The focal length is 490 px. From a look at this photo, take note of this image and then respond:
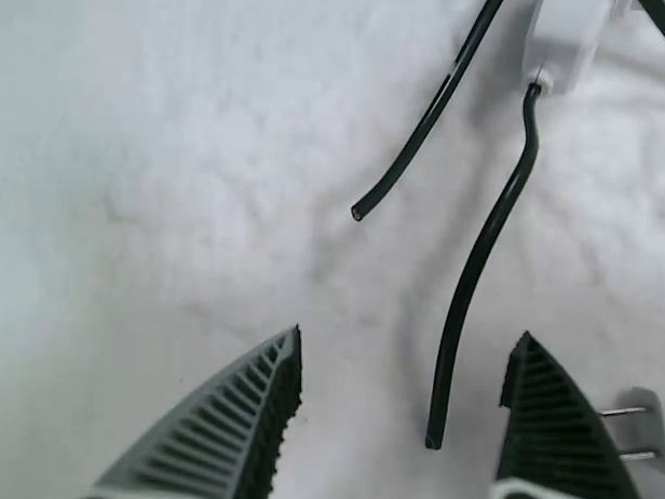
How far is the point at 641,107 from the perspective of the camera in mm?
150

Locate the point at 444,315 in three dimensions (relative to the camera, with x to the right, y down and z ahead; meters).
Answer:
(0.034, 0.020, 0.152)

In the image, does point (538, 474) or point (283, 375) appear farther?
point (283, 375)

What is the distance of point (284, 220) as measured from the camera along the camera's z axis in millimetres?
161

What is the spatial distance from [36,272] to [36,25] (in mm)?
95

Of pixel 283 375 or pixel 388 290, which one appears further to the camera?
pixel 388 290

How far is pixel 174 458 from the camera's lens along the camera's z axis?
8.5 cm

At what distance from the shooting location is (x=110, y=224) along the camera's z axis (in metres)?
0.169

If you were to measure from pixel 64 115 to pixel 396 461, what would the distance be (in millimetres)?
165

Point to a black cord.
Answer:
[475, 274]

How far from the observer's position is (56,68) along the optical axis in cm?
18.0

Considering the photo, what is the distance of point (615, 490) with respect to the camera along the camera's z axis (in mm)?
79

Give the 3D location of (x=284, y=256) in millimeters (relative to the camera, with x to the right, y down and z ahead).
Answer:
(-16, 2, 160)

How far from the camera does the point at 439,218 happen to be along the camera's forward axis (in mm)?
155

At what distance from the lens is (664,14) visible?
14.5 cm

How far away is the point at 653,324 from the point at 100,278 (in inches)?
6.85

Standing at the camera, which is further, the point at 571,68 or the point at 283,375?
the point at 571,68
